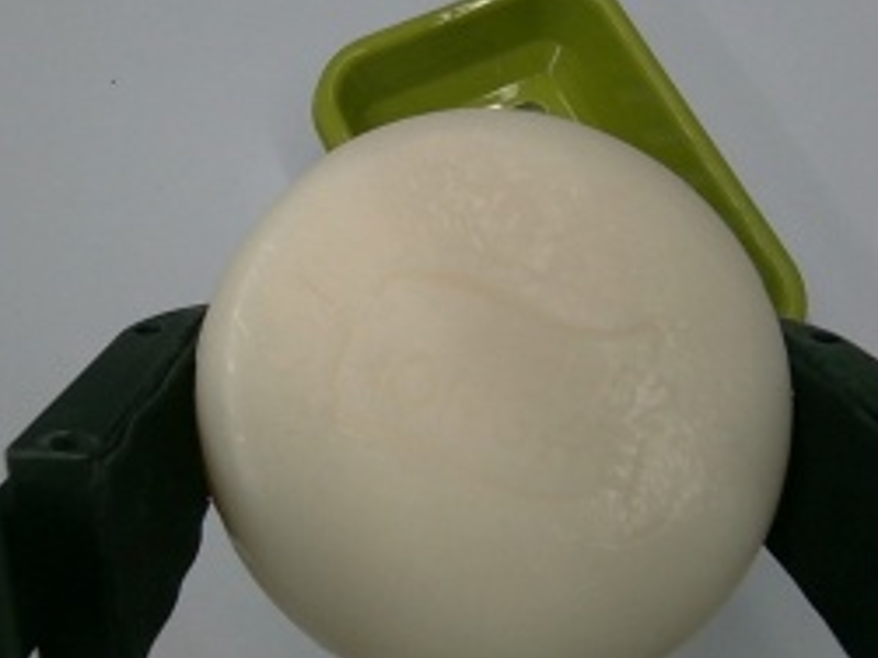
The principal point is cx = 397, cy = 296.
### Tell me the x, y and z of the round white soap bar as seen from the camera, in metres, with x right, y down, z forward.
(0.009, 0.008, 0.073)

